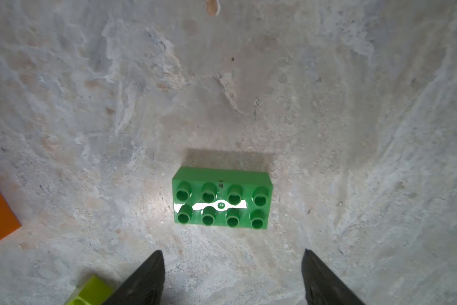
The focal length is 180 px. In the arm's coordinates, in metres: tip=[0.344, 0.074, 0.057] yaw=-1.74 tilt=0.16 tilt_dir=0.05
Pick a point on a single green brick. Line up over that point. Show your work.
Single green brick: pixel (222, 198)
Spot straight below the gripper: (232, 227)
Offset right in the image ≈ -0.007 m
Offset up in the image ≈ 0.019 m
Image right, in the arm's axes = (cos(yaw), sin(yaw)) = (cos(-1.74), sin(-1.74)) = (-0.168, -0.986)
Image up, in the arm's axes = (-sin(yaw), cos(yaw)) = (0.986, -0.168)
Move = offset right * image right + offset up * image up = -0.007 * (-0.168, -0.986) + 0.019 * (0.986, -0.168) = (0.020, 0.004) m
Target = tip + move = (0.344, 0.074) + (0.020, 0.004) = (0.364, 0.078) m
Distance to move = sqrt(0.020^2 + 0.004^2) = 0.02040 m
Lined up before the move (within 0.02 m)? 0.02040 >= 0.02, so no
